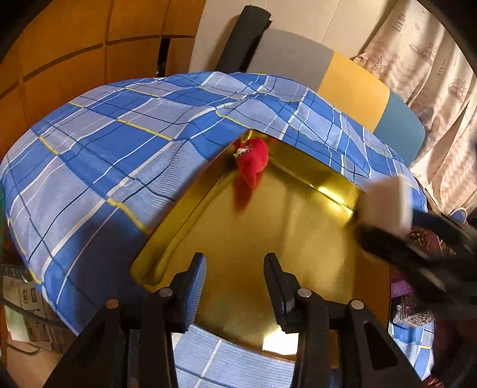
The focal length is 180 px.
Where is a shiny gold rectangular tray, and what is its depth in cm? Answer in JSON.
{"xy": [297, 214], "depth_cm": 25.7}
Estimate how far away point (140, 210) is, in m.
0.199
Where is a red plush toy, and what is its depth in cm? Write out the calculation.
Pixel: (252, 154)
Edges: (236, 153), (264, 167)
Apparent size = √((264 - 236)² + (167 - 153)²) = 31 px
Actual size ≈ 4.5 cm
Distance from the camera = focal length · actual size / apparent size = 180 · 4.5 / 31 = 26.1 cm
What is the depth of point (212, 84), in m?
0.531
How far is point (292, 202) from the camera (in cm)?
26.9
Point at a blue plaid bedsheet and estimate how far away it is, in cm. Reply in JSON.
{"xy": [91, 178], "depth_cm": 20.6}
